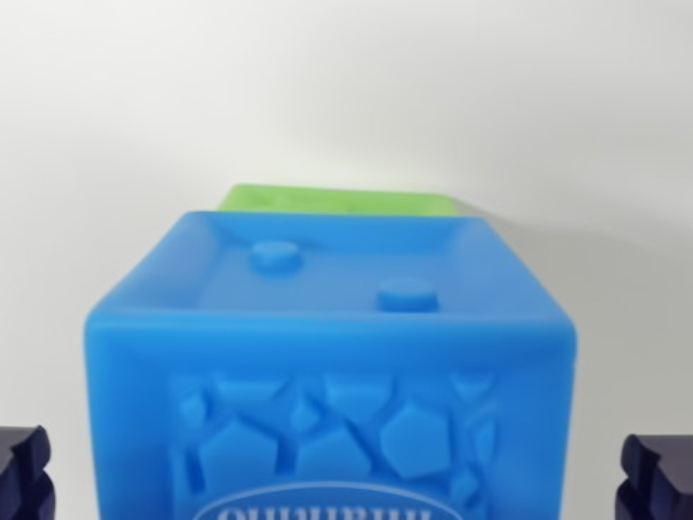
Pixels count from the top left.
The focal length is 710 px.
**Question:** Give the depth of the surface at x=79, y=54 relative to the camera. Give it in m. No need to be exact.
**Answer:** 0.17 m

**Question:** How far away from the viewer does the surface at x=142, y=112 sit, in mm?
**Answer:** 171 mm

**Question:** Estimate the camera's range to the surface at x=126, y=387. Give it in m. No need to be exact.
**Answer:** 0.08 m

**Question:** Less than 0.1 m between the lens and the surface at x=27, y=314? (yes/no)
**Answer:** No

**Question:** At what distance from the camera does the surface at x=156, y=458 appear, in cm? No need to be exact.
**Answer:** 8 cm

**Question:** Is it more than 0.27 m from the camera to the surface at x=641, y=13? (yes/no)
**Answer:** No

